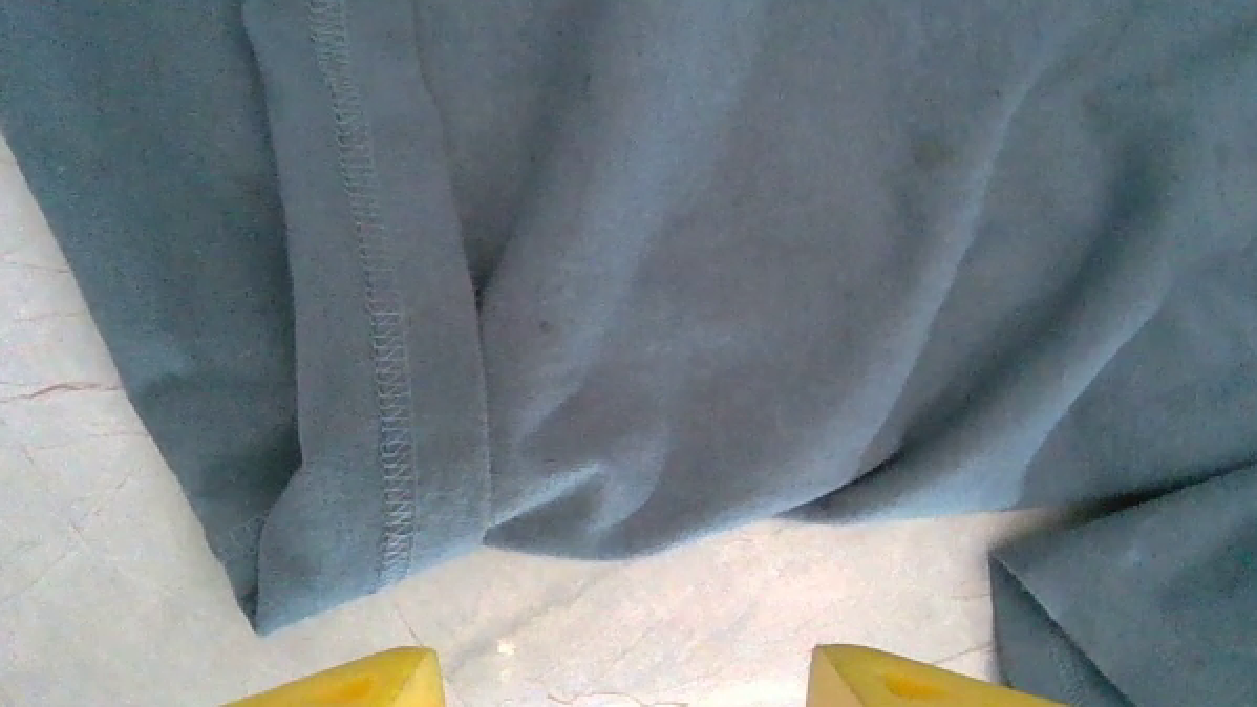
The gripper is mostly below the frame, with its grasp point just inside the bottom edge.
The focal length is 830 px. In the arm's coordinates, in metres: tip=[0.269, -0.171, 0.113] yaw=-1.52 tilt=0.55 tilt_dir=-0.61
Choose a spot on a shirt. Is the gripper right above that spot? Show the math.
Shirt: pixel (798, 187)
Spot straight below the gripper: (488, 546)
Gap right in the picture ≈ 0.080 m
Gap up in the picture ≈ 0.078 m
Picture right, in the arm's axes = (cos(yaw), sin(yaw)) = (cos(-1.52), sin(-1.52)) = (0.051, -0.999)
Picture up, in the arm's axes = (-sin(yaw), cos(yaw)) = (0.999, 0.051)
Move = gap right × picture right + gap up × picture up = 0.080 × (0.051, -0.999) + 0.078 × (0.999, 0.051) = (0.082, -0.076) m
Goal = tip + move = (0.269, -0.171) + (0.082, -0.076) = (0.351, -0.247) m
Distance to move = √(0.082² + (-0.076)²) = 0.112 m
Lined up (within 0.02 m)? 0.112 ≥ 0.02, so no
